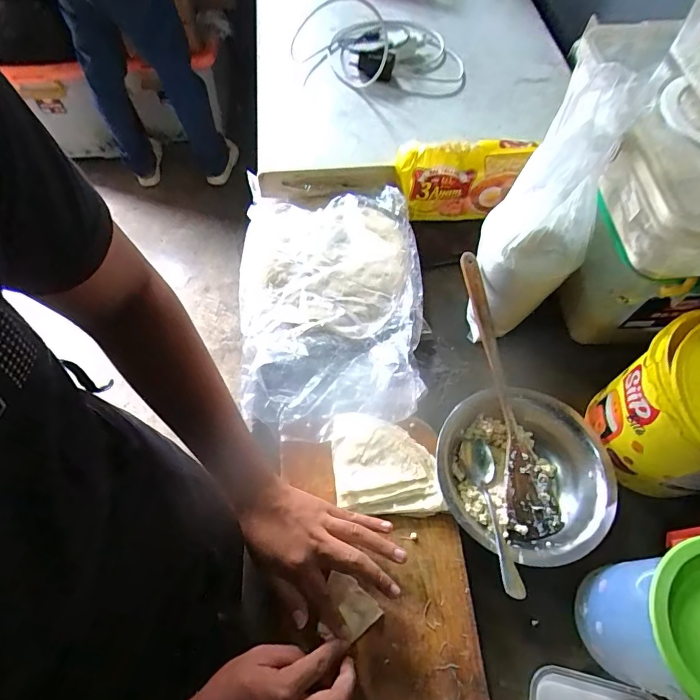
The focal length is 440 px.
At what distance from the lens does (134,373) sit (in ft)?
1.380

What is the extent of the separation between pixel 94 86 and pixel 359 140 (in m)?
1.365

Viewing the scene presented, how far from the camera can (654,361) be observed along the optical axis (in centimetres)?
42.3

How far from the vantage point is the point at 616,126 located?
409 mm

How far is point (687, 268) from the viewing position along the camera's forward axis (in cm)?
40.8

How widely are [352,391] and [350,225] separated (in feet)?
0.800

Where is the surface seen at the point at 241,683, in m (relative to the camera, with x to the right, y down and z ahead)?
(-0.092, 0.281, 0.346)

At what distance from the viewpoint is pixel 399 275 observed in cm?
60.3

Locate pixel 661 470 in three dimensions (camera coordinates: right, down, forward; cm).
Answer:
(31.1, 12.2, 44.4)

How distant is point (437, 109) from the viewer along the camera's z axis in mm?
714

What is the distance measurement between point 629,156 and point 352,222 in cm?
33.2

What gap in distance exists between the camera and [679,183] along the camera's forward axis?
46.3 cm

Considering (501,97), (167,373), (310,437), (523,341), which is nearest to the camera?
(167,373)

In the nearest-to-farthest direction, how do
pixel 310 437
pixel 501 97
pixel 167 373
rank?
pixel 167 373 < pixel 310 437 < pixel 501 97

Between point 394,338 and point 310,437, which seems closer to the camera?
point 310,437

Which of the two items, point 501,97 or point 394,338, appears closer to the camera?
point 394,338

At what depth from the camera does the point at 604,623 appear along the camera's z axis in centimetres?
39.0

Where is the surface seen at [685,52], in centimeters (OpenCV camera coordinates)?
(33.5, -29.7, 47.5)

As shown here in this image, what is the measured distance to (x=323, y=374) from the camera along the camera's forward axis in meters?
0.566

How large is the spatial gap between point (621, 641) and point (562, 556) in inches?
3.12

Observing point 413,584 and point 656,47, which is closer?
point 413,584

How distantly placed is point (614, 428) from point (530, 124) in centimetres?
49.3

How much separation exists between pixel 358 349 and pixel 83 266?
0.333m
